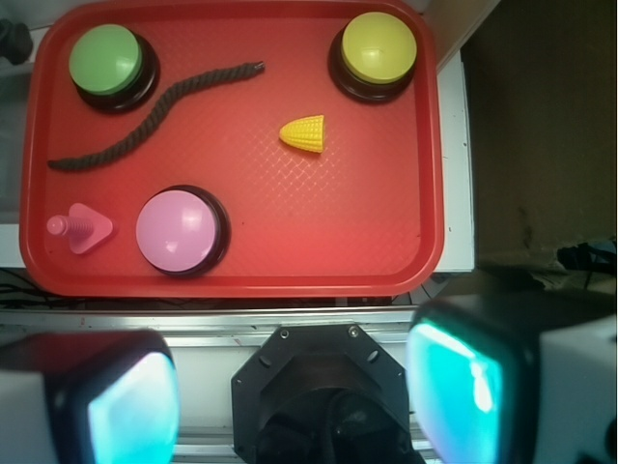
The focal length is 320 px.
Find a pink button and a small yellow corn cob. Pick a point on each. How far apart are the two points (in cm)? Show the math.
Pink button: pixel (181, 231), depth ≈ 26.8 cm
Small yellow corn cob: pixel (304, 133), depth ≈ 28.8 cm
Difference in the image plane ≈ 13.8 cm
Depth difference = 28.8 - 26.8 = 2.0 cm
Straight-line distance = √(difference in the image plane² + depth difference²) = √(13.8² + 2.0²) = 13.9 cm
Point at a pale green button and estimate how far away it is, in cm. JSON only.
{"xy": [109, 63], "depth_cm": 27.5}
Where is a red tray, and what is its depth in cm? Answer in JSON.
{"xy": [386, 243], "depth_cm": 30.9}
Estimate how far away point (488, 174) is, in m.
0.318
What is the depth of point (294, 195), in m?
0.307
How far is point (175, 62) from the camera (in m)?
0.312
